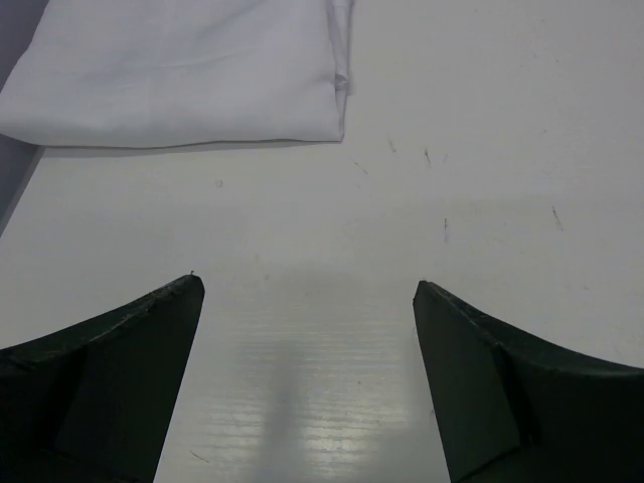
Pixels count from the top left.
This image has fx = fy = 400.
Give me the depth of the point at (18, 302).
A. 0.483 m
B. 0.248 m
B.
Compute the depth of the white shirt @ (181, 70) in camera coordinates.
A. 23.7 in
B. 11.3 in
B.
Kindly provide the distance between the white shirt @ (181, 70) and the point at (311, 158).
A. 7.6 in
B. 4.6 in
B.
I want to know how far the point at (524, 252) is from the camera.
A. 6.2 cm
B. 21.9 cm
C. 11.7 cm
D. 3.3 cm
B.
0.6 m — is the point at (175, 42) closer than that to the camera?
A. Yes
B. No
A.
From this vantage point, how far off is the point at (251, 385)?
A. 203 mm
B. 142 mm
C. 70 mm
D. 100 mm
A.
